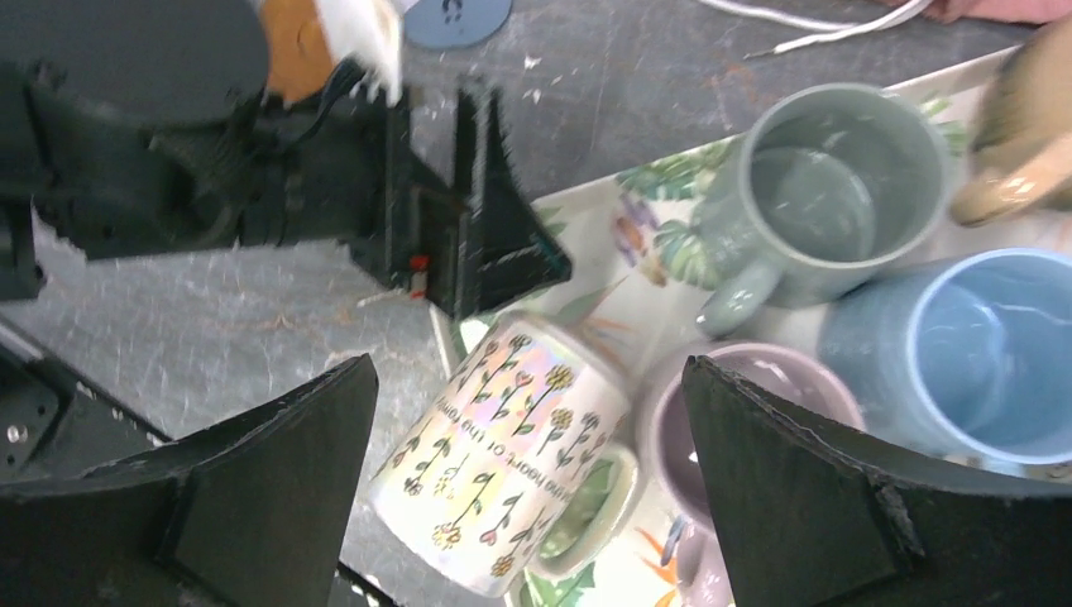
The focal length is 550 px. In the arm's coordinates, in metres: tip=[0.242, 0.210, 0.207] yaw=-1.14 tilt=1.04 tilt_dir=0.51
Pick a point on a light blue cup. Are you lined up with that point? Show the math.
Light blue cup: at (947, 338)
Going straight down, the gripper lands at: (558, 373)
Gap right in the image ~ 0.205 m
Gap up in the image ~ 0.019 m
Image right, in the arm's axes = (cos(yaw), sin(yaw)) = (cos(-1.14), sin(-1.14)) = (0.418, -0.909)
Image up, in the arm's axes = (-sin(yaw), cos(yaw)) = (0.909, 0.418)
Move = gap right * image right + gap up * image up = 0.205 * (0.418, -0.909) + 0.019 * (0.909, 0.418) = (0.103, -0.178) m
Target = tip + move = (0.242, 0.210) + (0.103, -0.178) = (0.345, 0.032) m
Distance to move = sqrt(0.103**2 + (-0.178)**2) = 0.206 m
Lined up (within 0.02 m)? 0.206 >= 0.02, so no
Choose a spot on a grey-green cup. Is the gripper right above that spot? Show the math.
Grey-green cup: at (828, 195)
Going straight down, the gripper lands at: (558, 373)
Gap right in the image ~ 0.146 m
Gap up in the image ~ 0.099 m
Image right, in the arm's axes = (cos(yaw), sin(yaw)) = (cos(-1.14), sin(-1.14)) = (0.418, -0.909)
Image up, in the arm's axes = (-sin(yaw), cos(yaw)) = (0.909, 0.418)
Move = gap right * image right + gap up * image up = 0.146 * (0.418, -0.909) + 0.099 * (0.909, 0.418) = (0.151, -0.091) m
Target = tip + move = (0.242, 0.210) + (0.151, -0.091) = (0.393, 0.119) m
Distance to move = sqrt(0.151**2 + (-0.091)**2) = 0.176 m
Lined up (within 0.02 m)? 0.176 >= 0.02, so no
